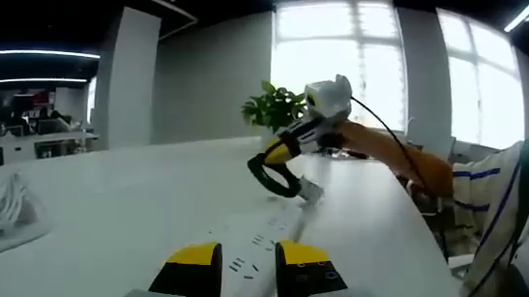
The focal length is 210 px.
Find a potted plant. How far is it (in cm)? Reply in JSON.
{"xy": [274, 110], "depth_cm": 98.0}
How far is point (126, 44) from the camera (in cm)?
217.0
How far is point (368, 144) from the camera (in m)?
0.33
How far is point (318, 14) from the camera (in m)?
2.08
